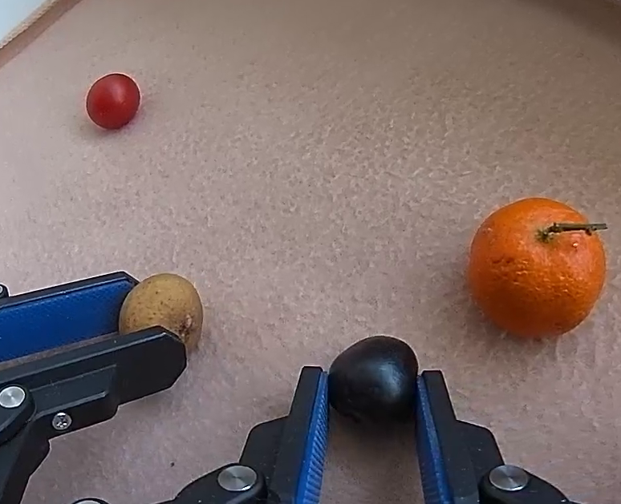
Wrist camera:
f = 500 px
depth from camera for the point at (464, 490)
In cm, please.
about 7.4 centimetres
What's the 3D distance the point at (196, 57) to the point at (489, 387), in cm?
about 19.0 centimetres
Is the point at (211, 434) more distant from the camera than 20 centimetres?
nope
